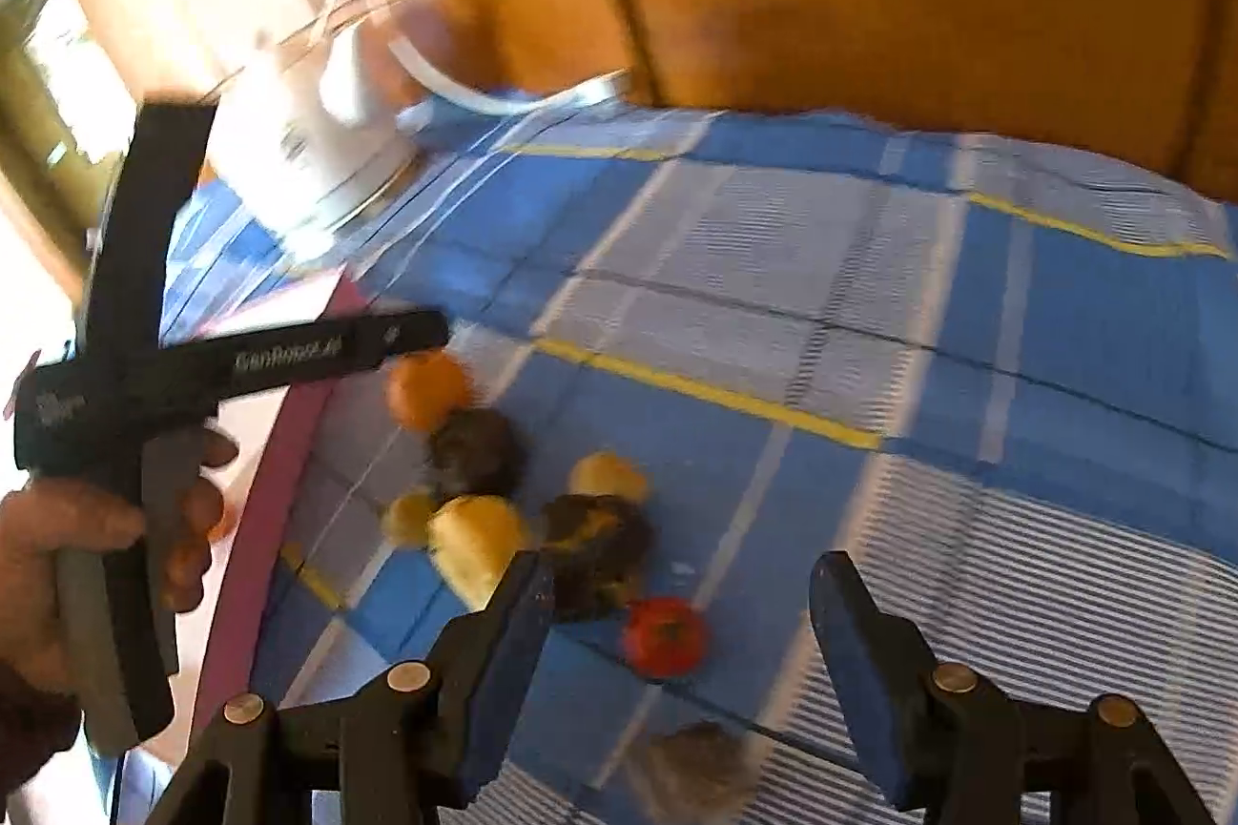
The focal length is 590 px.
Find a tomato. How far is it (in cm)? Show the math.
Pixel: (663, 632)
Opposite edges: (622, 638), (708, 638)
Size in pixels = 708 - 622 = 86 px
Physical size ≈ 2.6 cm
Depth = focal length · physical size / size in pixels = 590 · 2.6 / 86 = 17.8 cm
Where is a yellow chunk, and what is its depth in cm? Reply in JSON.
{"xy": [478, 533], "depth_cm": 19.5}
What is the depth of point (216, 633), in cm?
18.4
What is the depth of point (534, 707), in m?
0.181
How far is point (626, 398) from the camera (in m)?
0.249
